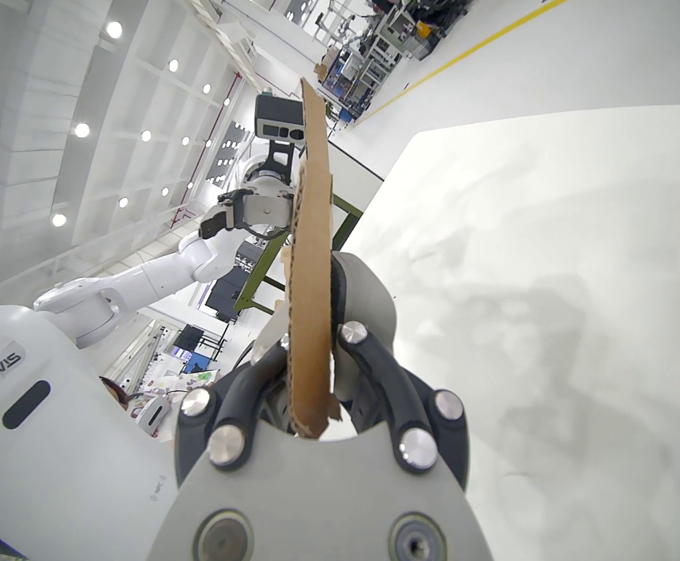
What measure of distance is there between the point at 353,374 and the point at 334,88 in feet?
17.34

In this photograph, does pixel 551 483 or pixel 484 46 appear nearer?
pixel 551 483

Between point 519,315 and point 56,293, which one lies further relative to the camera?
point 56,293

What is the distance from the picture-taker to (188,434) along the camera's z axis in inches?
2.50

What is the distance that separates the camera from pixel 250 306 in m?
1.20

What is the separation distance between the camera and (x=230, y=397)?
0.07 meters

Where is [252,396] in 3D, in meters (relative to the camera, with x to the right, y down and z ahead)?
(-0.024, 0.031, 0.069)

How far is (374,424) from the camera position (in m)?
0.08

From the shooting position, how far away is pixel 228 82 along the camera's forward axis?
5.68 m

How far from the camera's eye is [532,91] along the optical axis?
1.19 m

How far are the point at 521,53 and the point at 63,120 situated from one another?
5.63 m

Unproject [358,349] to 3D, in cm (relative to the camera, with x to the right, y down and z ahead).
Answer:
(0.5, 2.2, 8.2)

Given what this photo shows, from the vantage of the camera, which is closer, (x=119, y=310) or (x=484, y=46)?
(x=119, y=310)

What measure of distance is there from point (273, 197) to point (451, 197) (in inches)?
10.82

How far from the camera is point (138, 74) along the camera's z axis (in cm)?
374.4

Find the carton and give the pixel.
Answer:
[310, 239]

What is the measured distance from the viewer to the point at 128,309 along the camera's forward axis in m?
0.52

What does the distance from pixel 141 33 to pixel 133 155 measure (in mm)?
2204
